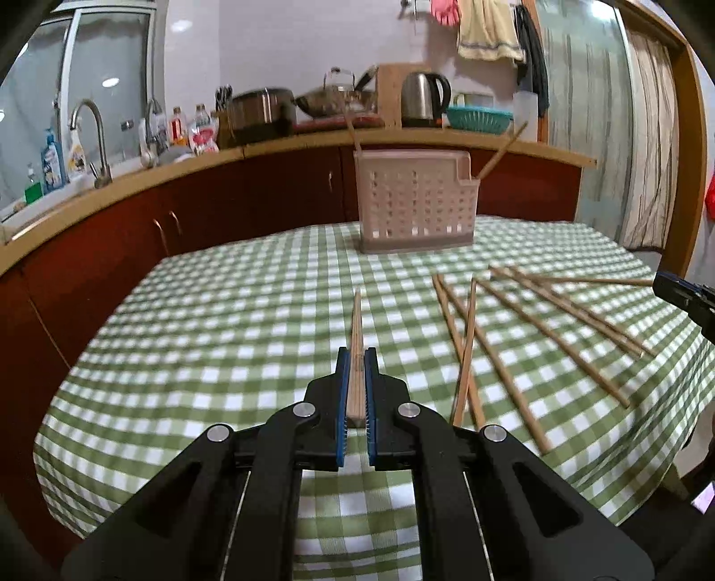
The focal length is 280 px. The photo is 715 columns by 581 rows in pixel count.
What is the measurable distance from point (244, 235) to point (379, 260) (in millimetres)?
678

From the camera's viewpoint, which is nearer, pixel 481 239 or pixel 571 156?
pixel 481 239

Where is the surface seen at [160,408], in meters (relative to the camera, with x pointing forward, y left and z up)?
(0.173, 0.168, -0.102)

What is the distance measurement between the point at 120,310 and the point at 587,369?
59.3 centimetres

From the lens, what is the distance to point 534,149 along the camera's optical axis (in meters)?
0.563

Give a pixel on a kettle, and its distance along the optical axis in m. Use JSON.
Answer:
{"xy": [422, 98], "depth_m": 0.755}

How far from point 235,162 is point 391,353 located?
0.850 meters

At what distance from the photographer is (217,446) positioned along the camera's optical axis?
0.176 feet

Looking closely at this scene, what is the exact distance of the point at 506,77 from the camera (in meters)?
0.838

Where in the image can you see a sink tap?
(102, 141)

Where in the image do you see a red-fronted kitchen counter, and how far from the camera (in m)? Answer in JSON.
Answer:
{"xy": [268, 188], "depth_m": 0.859}

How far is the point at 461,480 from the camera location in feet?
0.150

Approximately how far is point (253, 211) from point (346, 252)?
662 millimetres

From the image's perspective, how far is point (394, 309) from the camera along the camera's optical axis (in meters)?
0.285

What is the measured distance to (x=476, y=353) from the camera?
0.220 m

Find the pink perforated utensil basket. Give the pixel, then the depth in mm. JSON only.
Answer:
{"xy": [413, 204], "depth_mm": 367}

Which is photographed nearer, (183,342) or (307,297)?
(183,342)

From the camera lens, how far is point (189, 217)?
0.638m

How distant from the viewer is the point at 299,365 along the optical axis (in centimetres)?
22.3

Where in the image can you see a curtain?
(648, 134)

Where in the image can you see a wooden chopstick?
(356, 331)

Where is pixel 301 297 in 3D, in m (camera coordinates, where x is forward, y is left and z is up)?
(0.315, 0.065, -0.010)

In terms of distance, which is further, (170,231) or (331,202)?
(331,202)
